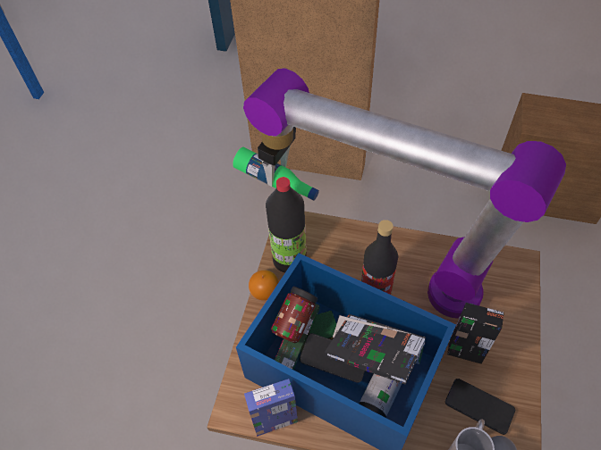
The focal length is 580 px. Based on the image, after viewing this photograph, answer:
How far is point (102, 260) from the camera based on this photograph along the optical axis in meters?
2.479

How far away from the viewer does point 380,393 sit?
4.053ft

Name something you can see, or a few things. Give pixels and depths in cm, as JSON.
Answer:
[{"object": "box", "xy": [475, 333], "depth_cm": 122.9}, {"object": "jar", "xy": [294, 314], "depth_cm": 124.5}, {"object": "bottle", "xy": [257, 170], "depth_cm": 149.5}]

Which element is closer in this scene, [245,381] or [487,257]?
[487,257]

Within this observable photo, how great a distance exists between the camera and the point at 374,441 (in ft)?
3.957

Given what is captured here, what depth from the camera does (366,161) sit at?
275.7 cm

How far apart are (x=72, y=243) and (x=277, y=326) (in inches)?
62.43

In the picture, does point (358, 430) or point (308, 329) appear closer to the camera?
point (358, 430)

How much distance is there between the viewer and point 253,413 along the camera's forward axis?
3.739 ft

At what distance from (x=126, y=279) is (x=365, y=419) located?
1.547 metres

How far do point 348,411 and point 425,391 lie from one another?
0.156 m

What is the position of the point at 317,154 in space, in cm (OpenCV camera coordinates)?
(7.9, -31.4, 261.1)

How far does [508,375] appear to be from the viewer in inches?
51.80

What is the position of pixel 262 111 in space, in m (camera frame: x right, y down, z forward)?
(-0.079, -0.239, 1.228)

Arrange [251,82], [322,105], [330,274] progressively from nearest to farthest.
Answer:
1. [322,105]
2. [330,274]
3. [251,82]

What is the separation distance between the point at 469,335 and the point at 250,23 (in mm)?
1417

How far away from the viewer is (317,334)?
1351 millimetres

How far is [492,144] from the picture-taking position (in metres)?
2.798
